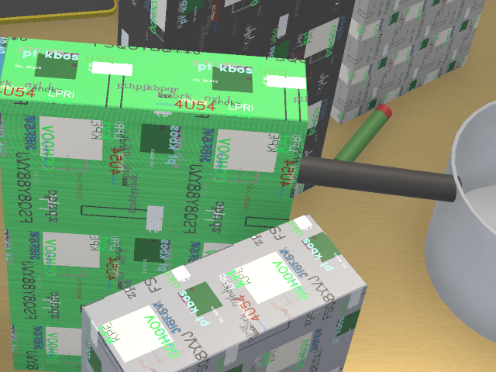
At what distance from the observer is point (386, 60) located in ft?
3.66

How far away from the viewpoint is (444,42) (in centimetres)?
116.1

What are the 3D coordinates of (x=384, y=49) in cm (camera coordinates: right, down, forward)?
(12.5, -12.6, 109.9)

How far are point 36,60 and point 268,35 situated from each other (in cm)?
21.1

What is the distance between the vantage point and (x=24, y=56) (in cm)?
73.4

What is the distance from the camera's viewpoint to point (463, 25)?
1.16 metres

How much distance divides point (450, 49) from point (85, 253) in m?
0.51

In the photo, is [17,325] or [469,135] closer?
[17,325]

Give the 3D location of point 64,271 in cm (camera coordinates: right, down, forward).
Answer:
(-12.8, 6.0, 82.9)

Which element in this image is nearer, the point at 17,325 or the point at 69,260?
the point at 69,260

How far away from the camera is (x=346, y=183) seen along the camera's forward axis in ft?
3.02

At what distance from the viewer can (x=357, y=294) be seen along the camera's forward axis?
2.403 feet

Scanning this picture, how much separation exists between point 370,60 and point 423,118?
0.10m

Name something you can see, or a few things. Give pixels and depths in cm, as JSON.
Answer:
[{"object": "marker", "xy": [365, 134], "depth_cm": 111.4}]

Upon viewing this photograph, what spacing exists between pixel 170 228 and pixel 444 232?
28.3cm

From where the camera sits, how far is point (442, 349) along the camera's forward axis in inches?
38.40

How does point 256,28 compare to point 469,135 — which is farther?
point 469,135

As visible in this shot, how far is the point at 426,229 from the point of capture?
106.3 centimetres
